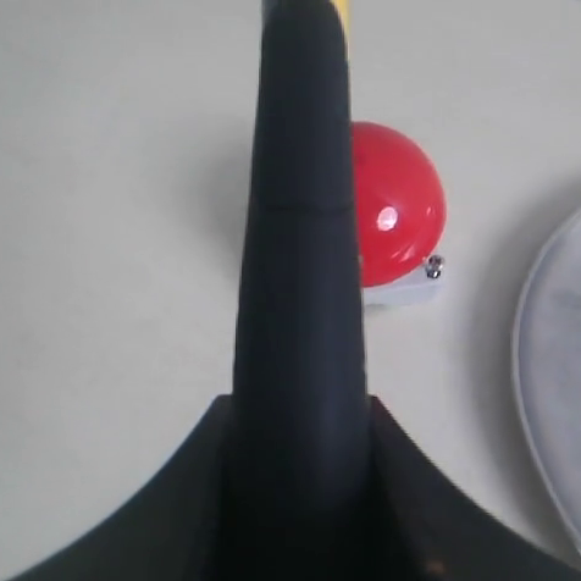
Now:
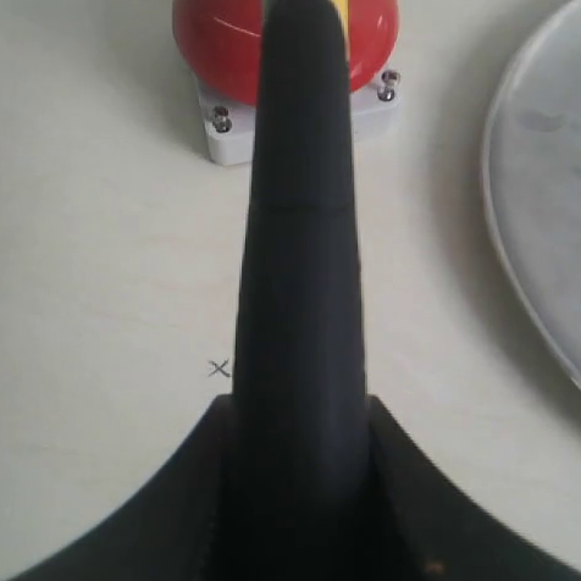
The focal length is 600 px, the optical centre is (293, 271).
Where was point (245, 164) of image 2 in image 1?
hidden
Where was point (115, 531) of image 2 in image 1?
on the gripper
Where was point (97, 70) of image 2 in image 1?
[197, 227]
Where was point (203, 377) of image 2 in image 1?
hidden
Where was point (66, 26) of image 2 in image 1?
[176, 188]
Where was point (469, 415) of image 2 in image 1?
hidden
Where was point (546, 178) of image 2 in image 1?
[570, 356]
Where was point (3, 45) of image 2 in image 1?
[126, 202]
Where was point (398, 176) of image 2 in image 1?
[439, 340]
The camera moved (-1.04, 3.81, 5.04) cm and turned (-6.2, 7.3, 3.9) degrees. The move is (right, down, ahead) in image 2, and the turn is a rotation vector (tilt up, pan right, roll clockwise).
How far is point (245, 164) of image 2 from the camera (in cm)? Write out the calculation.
Same point in image 1: hidden, so can't triangulate
Depth ≈ 26.5 cm
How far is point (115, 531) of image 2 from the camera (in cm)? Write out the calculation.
Same point in image 1: it moves with the camera, so can't triangulate
Depth ≈ 6.7 cm
